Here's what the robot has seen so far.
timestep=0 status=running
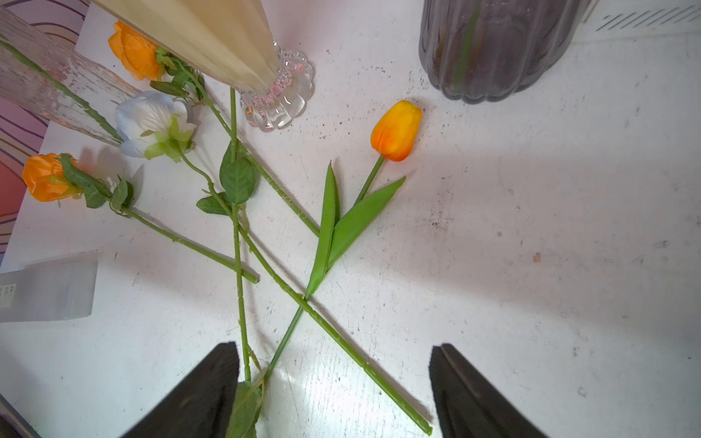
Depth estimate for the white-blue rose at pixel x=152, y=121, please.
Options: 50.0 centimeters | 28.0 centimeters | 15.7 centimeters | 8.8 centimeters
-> 28.0 centimeters
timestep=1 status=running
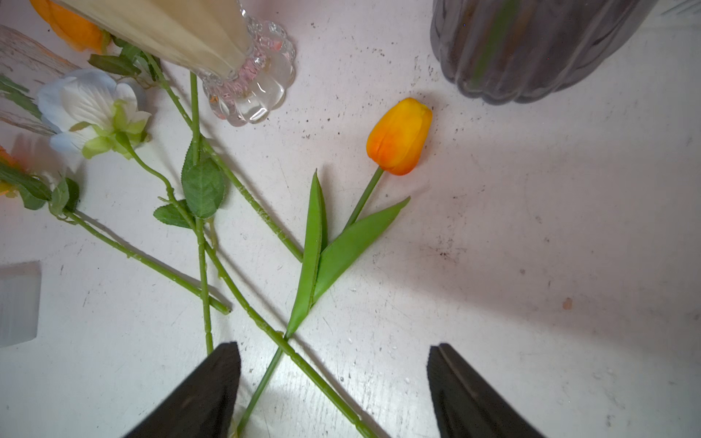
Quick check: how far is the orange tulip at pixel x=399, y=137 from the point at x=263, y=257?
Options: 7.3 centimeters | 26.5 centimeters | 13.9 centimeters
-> 13.9 centimeters
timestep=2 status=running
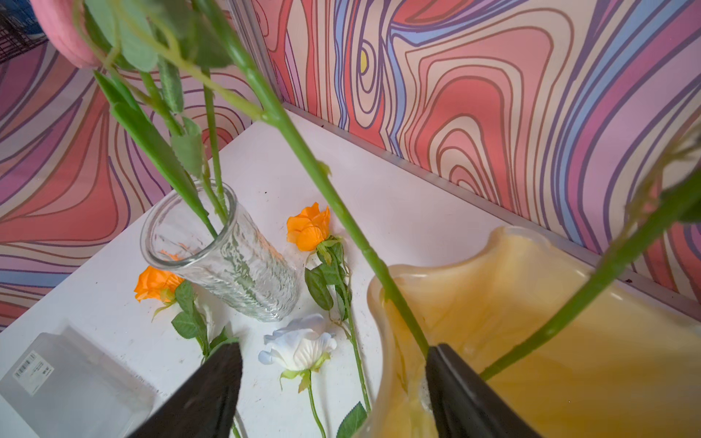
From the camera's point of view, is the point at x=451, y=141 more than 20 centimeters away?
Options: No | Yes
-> Yes
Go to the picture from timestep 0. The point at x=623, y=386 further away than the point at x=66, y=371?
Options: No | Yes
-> No
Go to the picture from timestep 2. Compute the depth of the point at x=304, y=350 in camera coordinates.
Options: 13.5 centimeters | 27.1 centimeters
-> 27.1 centimeters
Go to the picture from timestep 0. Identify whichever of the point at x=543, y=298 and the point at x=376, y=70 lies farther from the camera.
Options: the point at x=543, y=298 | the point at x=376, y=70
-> the point at x=376, y=70
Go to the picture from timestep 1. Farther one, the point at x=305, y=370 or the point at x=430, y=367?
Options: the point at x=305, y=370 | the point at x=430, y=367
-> the point at x=305, y=370
